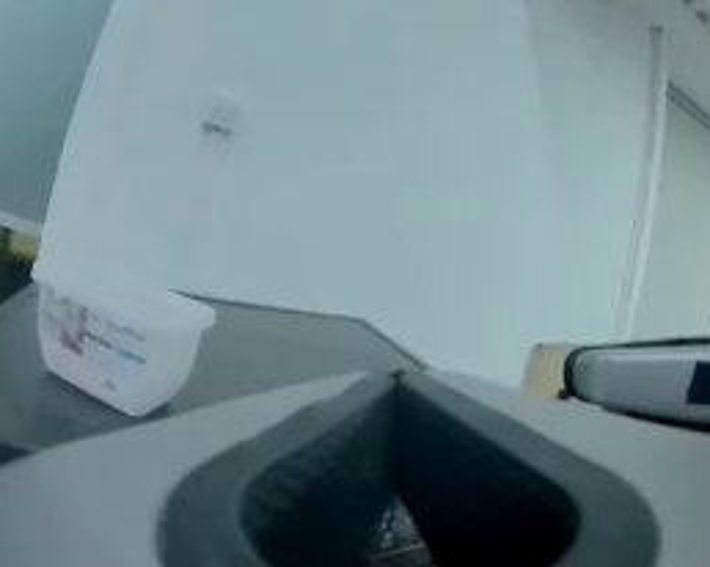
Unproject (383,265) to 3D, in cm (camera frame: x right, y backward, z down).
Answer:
(8.9, -129.6, -5.4)

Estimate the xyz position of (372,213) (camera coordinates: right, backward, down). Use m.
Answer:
(0.053, -1.240, -0.209)

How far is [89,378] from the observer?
338 millimetres

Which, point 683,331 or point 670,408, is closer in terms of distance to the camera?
point 670,408

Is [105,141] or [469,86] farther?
[469,86]

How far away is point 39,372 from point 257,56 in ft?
3.15

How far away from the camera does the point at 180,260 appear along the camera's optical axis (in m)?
1.08

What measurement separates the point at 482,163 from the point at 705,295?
2.55 meters

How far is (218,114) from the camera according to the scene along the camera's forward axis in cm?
101.2

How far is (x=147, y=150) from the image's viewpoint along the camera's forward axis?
3.199 feet

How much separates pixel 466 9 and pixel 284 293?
112.2 centimetres

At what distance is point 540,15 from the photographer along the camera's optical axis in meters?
1.30

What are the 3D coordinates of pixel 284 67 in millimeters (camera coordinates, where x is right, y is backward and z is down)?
(-206, -1036, -587)

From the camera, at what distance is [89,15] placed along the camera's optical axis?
107.0cm

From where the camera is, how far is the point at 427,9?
1.13 meters

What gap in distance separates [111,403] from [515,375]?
1566mm

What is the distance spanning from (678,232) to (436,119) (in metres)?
2.09

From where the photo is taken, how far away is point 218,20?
3.084 feet

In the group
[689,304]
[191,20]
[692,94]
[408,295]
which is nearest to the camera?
[191,20]

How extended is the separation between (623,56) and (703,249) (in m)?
1.74

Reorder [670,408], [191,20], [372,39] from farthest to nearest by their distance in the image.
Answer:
[372,39], [191,20], [670,408]

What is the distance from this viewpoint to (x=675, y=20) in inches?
62.76

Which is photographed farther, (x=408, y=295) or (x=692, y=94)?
(x=692, y=94)
